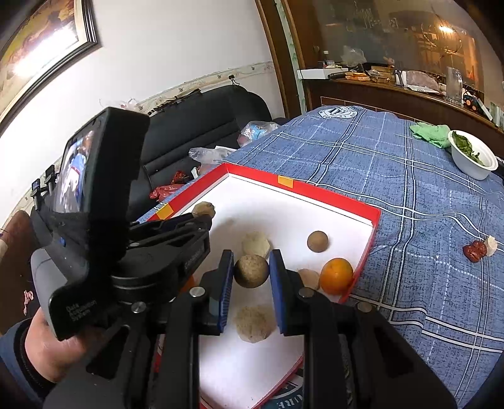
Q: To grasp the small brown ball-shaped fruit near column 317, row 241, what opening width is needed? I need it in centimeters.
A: It measures about 2.3 cm.
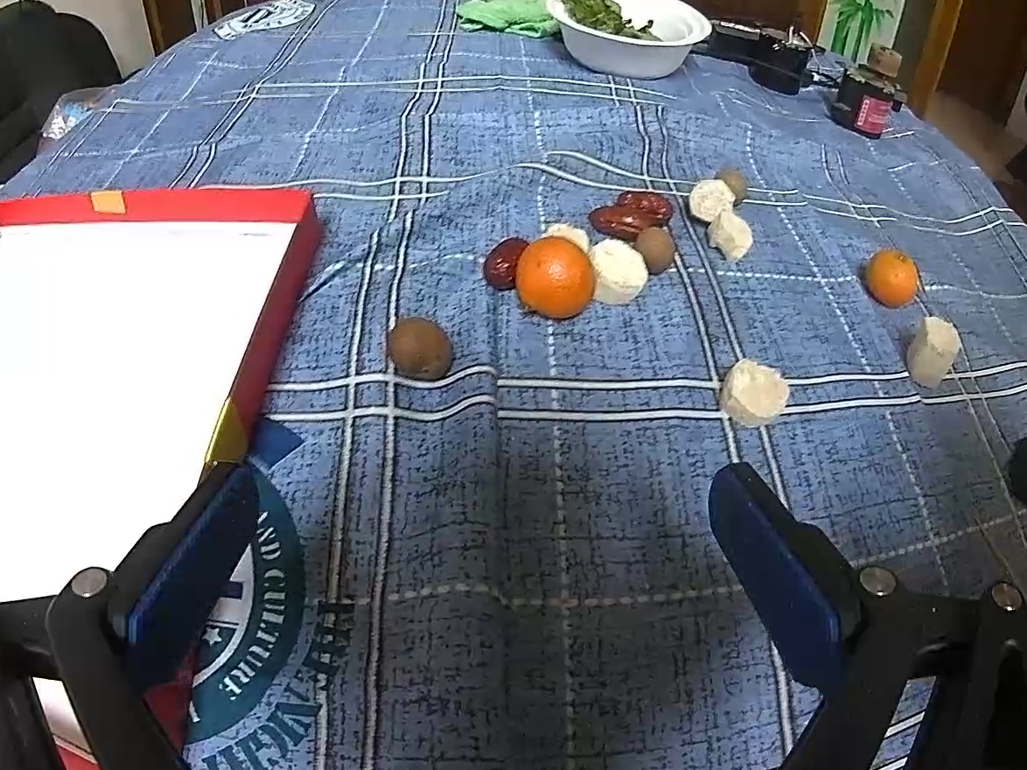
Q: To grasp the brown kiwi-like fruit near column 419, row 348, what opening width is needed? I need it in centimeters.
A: It measures about 2.5 cm.
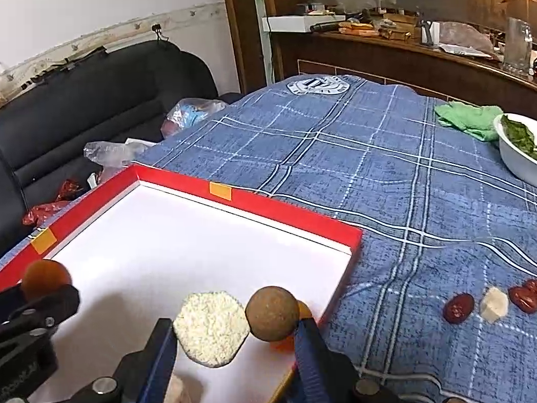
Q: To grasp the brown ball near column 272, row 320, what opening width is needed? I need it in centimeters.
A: It measures about 2.0 cm.
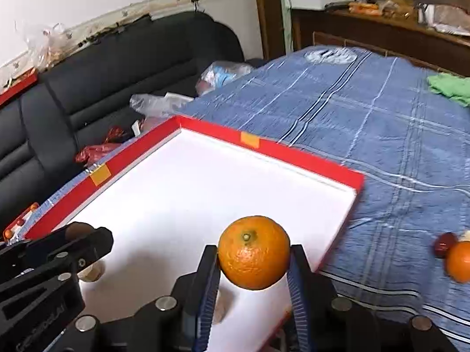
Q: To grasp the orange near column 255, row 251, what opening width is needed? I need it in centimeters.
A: It measures about 3.0 cm.
